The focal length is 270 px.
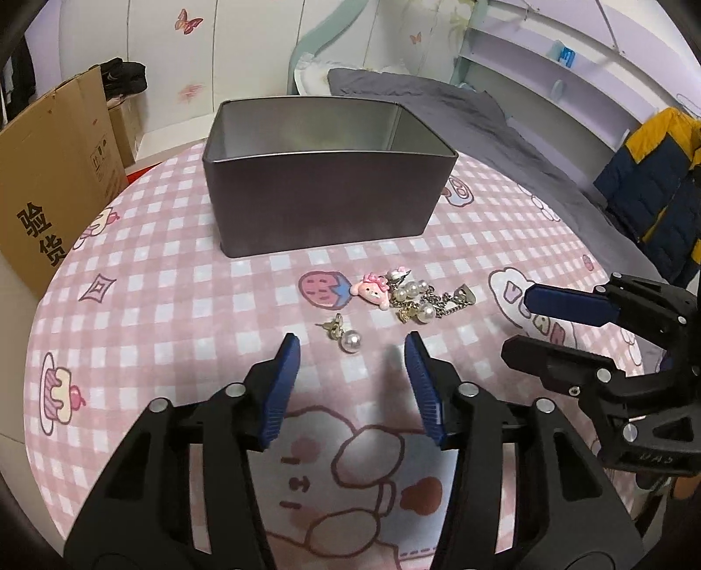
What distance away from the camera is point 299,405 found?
110mm

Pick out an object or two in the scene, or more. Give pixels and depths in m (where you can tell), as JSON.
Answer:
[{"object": "cardboard box", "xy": [49, 175]}, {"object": "pearl earring", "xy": [348, 340], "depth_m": 0.134}, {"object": "heart pendant", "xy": [469, 294], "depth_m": 0.165}, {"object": "grey metal tin", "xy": [324, 183], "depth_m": 0.132}, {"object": "pink bunny charm", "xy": [372, 293], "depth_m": 0.148}, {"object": "pink checked round table", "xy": [145, 281], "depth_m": 0.130}]

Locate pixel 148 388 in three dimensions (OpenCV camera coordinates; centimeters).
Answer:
(-10.1, 5.8, 9.6)

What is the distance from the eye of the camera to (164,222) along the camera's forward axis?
0.160 metres

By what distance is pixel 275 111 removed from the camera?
0.555 feet

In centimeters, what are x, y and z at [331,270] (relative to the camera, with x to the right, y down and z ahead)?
(-1.2, 0.0, 16.0)

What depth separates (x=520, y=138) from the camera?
42.75 inches

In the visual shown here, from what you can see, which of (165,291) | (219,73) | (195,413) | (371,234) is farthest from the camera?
(219,73)

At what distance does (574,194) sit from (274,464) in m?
1.232

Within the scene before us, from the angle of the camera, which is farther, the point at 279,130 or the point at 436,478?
the point at 279,130

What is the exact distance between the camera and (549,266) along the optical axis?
20.3 centimetres

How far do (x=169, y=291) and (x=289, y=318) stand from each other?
74 millimetres

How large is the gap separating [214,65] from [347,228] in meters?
1.243

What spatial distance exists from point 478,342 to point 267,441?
128mm

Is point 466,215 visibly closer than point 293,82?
Yes

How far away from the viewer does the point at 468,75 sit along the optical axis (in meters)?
1.406

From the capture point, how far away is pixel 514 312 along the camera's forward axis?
16.3 cm

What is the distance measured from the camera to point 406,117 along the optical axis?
7.34 inches
